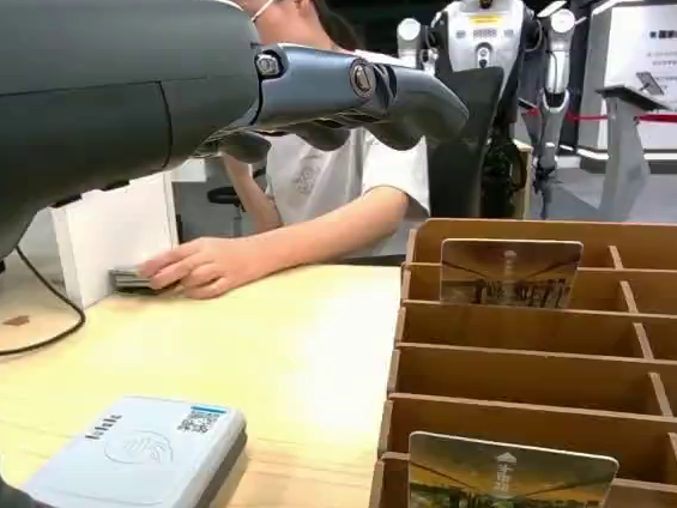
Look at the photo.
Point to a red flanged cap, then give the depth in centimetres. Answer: I can't see the red flanged cap here.
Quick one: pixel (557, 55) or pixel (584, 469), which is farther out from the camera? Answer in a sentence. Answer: Between pixel (557, 55) and pixel (584, 469), the one that lies farther from the camera is pixel (557, 55).
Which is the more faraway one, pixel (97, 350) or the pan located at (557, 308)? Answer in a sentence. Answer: I'd need a view that shows the pan, and this one doesn't.
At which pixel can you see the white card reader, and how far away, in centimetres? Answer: (139, 457), 24.2 centimeters
